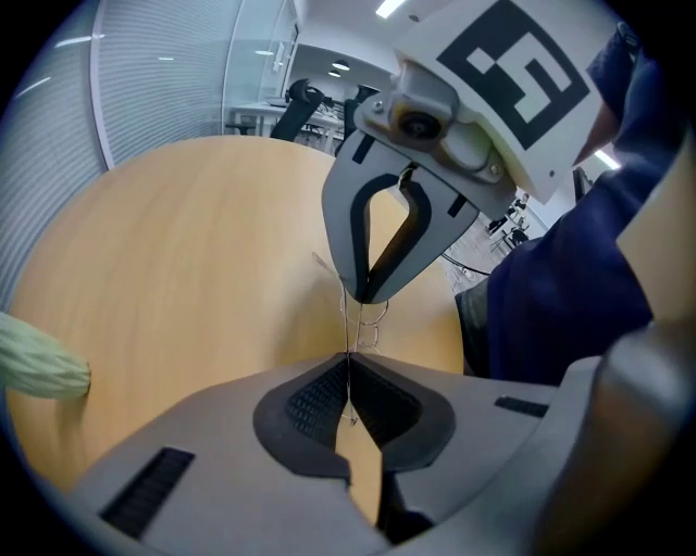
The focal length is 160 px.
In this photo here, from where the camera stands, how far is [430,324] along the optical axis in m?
0.213

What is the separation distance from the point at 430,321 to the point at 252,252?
0.840 feet

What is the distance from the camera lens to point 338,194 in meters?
0.108

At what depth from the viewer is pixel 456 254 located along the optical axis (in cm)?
206.7

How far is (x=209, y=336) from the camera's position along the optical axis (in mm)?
123

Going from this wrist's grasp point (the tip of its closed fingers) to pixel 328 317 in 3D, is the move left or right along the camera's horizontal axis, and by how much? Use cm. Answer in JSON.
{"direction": "left", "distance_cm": 2.7}

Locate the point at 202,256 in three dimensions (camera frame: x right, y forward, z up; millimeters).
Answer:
(-172, 161, 23)

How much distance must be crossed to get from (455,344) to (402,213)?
1.043ft

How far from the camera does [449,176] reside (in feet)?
0.296

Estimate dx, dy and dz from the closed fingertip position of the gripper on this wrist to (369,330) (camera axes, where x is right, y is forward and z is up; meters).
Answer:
(0.018, 0.071, -0.010)

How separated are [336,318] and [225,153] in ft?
1.660

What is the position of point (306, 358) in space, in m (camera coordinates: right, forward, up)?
(-0.038, 0.144, -0.080)

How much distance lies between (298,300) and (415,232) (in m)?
0.134

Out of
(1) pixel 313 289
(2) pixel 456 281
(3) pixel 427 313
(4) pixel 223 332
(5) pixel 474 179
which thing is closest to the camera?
(5) pixel 474 179

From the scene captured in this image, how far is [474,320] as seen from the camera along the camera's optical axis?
0.765ft

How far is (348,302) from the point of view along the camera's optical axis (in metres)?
0.194

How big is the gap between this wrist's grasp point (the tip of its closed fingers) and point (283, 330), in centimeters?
8.2

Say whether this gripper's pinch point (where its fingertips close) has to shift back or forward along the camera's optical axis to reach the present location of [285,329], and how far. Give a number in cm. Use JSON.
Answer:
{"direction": "forward", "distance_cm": 4.4}

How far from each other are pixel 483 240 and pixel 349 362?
13.618 feet

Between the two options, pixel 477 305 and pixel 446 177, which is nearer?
pixel 446 177

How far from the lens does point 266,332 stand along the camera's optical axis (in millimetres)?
146

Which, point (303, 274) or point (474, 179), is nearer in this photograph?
point (474, 179)

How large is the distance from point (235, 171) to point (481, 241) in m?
3.942

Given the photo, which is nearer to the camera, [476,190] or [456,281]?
[476,190]

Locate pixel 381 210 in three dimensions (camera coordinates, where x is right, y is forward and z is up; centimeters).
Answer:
(8.0, 35.6, 15.0)

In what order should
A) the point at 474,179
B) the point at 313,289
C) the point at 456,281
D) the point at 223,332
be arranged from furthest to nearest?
1. the point at 456,281
2. the point at 313,289
3. the point at 223,332
4. the point at 474,179

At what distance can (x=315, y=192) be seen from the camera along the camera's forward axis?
0.311 metres
